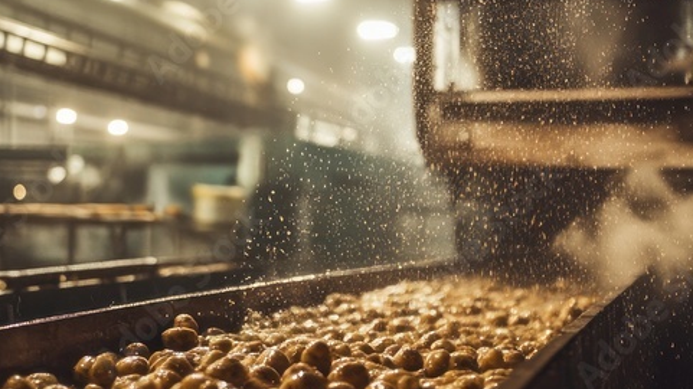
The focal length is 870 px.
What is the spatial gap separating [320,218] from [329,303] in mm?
4931

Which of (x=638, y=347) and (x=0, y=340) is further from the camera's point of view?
(x=638, y=347)

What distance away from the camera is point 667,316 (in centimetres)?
533

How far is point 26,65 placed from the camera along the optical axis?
8.82m

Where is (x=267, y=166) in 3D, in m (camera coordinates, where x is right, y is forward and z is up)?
(-0.87, 9.51, 0.31)

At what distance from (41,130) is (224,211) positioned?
7525 mm

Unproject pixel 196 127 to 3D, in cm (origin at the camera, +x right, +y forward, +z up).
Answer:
(-336, 1930, 149)

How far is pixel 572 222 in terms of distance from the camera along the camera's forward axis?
24.1 feet

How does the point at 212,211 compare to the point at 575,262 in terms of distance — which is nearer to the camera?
the point at 575,262

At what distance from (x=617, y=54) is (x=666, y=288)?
201 centimetres

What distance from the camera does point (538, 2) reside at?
23.0ft

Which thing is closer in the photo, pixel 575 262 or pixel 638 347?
pixel 638 347

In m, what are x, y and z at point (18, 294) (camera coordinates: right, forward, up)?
(-1.70, 4.41, -0.52)

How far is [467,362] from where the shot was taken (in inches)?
125

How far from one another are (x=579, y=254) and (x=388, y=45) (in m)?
17.6

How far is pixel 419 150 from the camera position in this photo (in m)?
6.91

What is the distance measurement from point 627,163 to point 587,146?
32cm

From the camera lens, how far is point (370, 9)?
19.8 m

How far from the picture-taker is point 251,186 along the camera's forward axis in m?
9.56

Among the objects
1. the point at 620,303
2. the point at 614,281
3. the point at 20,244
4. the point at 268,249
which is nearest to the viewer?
the point at 620,303

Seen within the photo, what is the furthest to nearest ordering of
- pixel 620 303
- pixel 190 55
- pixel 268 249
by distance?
pixel 190 55 → pixel 268 249 → pixel 620 303

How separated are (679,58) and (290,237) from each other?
164 inches

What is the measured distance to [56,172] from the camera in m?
12.1
